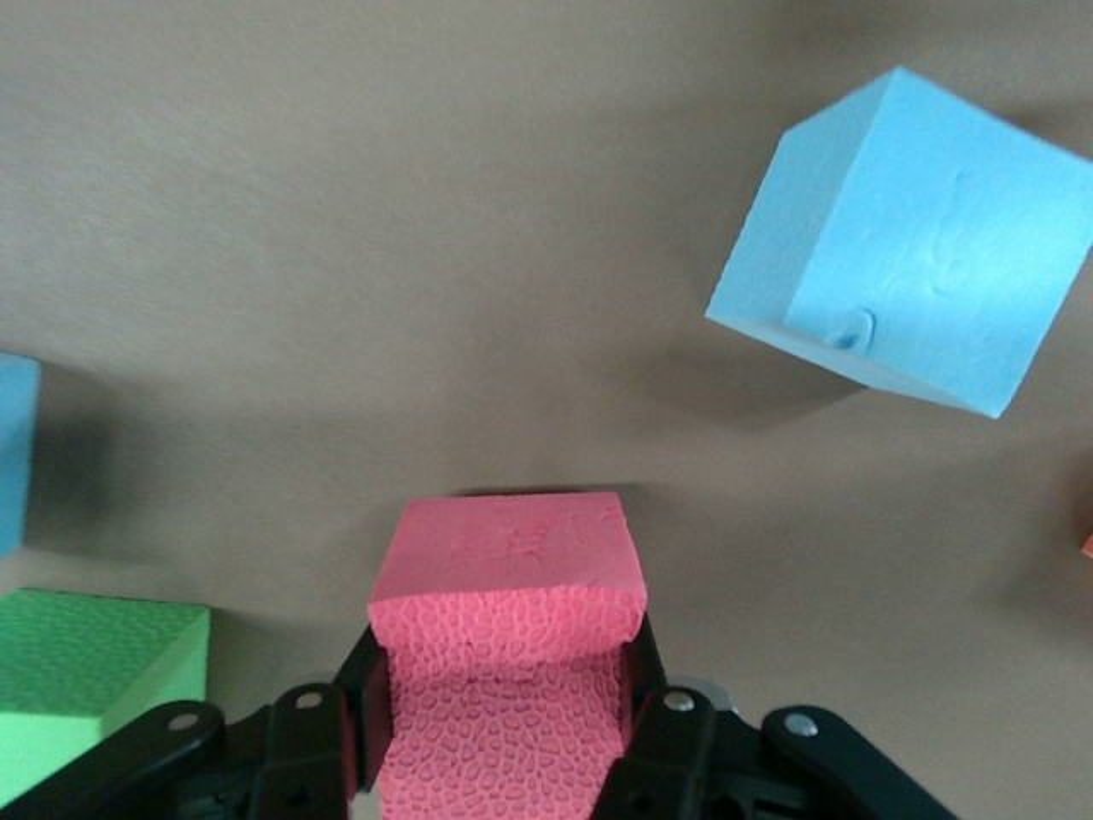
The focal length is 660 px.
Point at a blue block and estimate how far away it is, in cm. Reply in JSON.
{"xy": [916, 238], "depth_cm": 14.2}
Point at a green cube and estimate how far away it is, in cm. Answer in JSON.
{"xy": [89, 661], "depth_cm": 17.7}
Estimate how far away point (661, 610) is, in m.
0.220
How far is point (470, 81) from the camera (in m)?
0.188
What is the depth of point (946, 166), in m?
0.140
